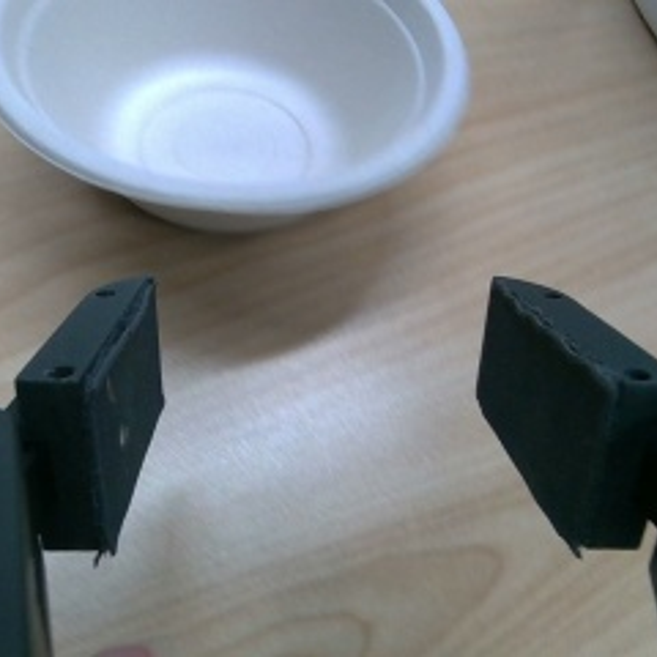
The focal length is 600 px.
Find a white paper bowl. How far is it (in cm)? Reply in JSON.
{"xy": [242, 110], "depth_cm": 20.5}
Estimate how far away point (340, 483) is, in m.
0.15
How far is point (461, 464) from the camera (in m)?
0.15
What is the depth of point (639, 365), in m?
0.08
